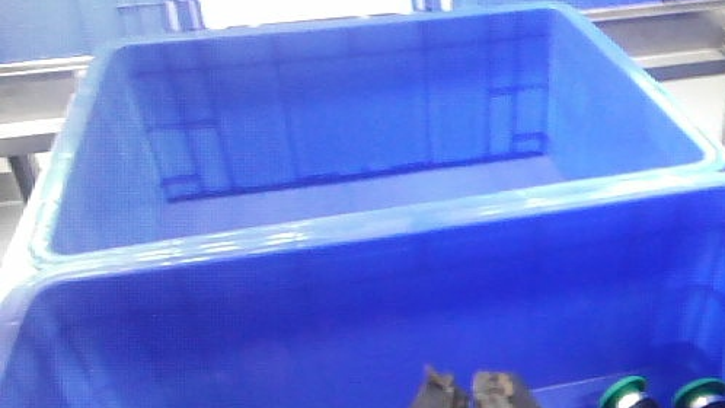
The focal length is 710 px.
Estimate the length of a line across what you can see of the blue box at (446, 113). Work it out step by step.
Real size ≈ 43.1 cm
Edge pixels: (53, 162), (661, 87)
Size in the image = √((661 − 53)² + (162 − 87)²) = 613 px
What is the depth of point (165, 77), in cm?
64.0
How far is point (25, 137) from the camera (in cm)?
93.1
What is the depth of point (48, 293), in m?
0.37
